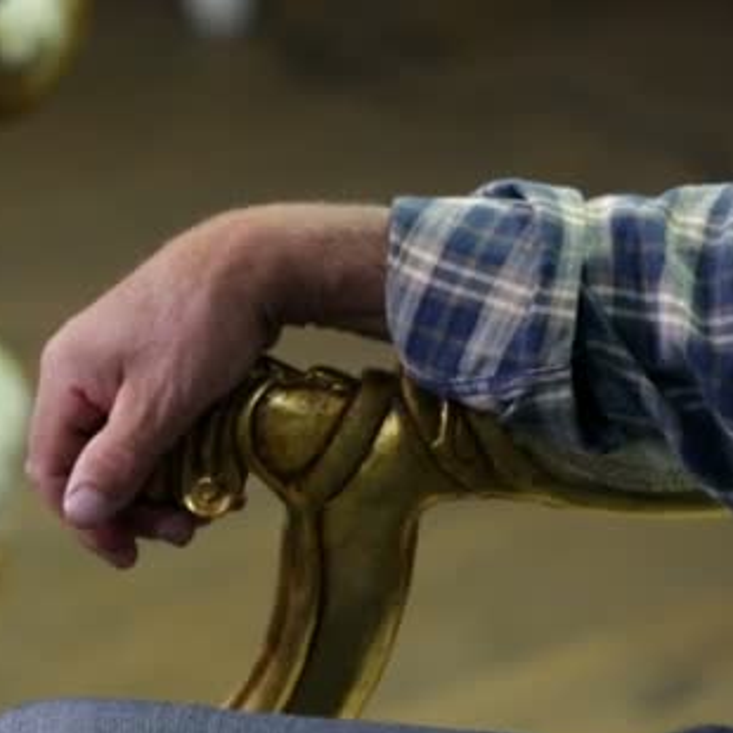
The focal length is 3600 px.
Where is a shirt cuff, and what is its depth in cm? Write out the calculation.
Location: (490, 299)
Edge pixels: (471, 197), (514, 422)
Span in the image = √((514 − 471)² + (422 − 197)²) = 229 px
Real span ≈ 11.0 cm
Distance from the camera = focal length × real span / span in the image = 3600 × 11.0 / 229 = 172.9 cm
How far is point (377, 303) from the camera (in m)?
1.771
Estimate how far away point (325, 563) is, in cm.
180.6
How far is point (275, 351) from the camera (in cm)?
179.4
